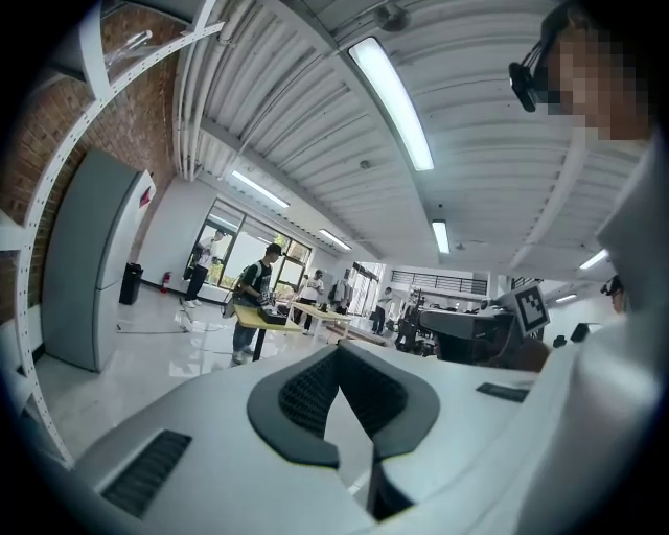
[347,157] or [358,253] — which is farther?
[358,253]

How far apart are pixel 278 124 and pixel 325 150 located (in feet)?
2.269

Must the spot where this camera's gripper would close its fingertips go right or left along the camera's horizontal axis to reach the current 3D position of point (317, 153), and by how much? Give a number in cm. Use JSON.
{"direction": "left", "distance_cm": 28.4}

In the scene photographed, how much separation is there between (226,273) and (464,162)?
17.081ft

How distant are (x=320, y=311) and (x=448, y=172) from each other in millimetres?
3035

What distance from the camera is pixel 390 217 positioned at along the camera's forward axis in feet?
9.726

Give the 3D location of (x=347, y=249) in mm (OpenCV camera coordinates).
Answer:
(293, -473, 4573)

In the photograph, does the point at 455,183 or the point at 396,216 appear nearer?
the point at 455,183

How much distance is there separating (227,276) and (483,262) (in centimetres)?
669.5

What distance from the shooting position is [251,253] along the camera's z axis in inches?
166.21

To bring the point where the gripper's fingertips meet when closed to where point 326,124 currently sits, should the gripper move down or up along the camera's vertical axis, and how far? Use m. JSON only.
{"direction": "up", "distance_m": 1.634}

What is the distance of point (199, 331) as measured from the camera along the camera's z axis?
178.0 centimetres

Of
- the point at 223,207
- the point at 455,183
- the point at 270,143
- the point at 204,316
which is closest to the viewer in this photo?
the point at 455,183

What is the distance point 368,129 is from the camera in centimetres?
136.4

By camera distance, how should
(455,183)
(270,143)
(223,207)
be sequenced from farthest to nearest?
(223,207) → (270,143) → (455,183)

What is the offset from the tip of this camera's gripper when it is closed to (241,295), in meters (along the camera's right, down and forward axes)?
(-1.131, 0.298, 1.570)

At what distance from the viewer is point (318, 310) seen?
3085 millimetres

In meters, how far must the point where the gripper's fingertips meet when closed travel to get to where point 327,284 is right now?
5.573

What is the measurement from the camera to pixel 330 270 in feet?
19.344

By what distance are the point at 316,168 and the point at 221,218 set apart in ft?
9.870

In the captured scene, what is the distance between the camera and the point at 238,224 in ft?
12.682

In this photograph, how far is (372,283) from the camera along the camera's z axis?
5763mm

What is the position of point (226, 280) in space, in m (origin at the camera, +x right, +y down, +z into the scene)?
(-2.982, 0.409, 3.726)

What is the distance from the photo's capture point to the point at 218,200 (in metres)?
3.353

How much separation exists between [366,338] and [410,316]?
1.745 metres

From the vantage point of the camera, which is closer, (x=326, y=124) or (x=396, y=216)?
(x=326, y=124)

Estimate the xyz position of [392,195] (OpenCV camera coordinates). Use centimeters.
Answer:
(87.8, -111.3, 233.4)
